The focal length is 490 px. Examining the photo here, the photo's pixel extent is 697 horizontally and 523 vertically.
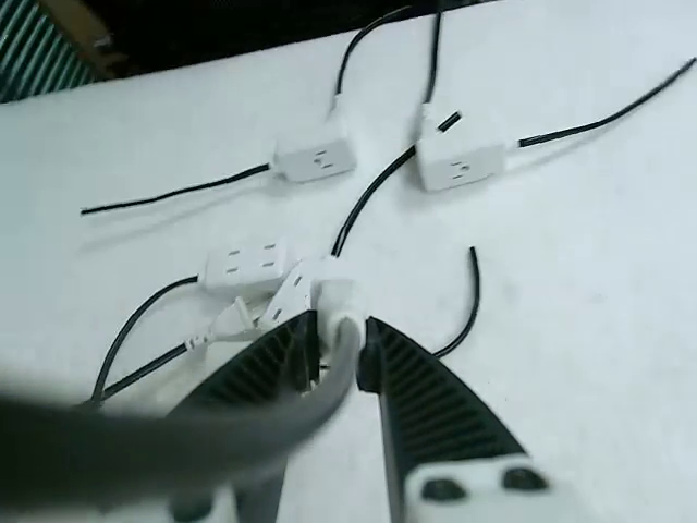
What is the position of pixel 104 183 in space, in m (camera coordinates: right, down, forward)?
(-0.185, -0.055, 0.386)

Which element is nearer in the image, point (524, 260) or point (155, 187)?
point (524, 260)

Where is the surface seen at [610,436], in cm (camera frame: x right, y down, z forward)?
(11.7, 7.9, 21.7)

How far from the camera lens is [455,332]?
257mm

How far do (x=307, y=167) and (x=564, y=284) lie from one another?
168mm

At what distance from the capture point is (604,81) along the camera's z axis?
1.024 ft

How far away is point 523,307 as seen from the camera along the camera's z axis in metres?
0.254

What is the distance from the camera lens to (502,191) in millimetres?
291

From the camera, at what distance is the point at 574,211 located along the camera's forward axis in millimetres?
274

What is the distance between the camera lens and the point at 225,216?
337 mm

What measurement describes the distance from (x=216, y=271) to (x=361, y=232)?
0.292 feet

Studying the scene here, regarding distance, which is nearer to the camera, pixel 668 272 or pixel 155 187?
pixel 668 272

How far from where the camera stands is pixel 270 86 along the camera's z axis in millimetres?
390

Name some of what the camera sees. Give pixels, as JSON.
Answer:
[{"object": "white plug", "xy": [332, 292]}]

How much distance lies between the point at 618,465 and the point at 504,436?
16.3cm

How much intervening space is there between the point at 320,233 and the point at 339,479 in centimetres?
14.1

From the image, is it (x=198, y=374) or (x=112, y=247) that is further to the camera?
(x=112, y=247)

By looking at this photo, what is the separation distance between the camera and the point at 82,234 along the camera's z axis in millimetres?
365
